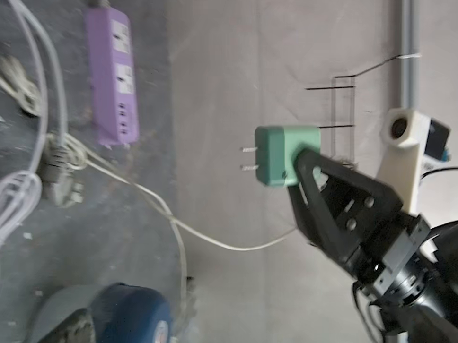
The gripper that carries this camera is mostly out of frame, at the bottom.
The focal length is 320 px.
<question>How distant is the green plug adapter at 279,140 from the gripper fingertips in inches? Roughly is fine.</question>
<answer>Roughly 6 in</answer>
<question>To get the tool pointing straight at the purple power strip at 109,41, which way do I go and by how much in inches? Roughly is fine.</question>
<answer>7 in left, 1 in up</answer>
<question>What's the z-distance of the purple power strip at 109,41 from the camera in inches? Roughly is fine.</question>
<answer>Roughly 15 in</answer>
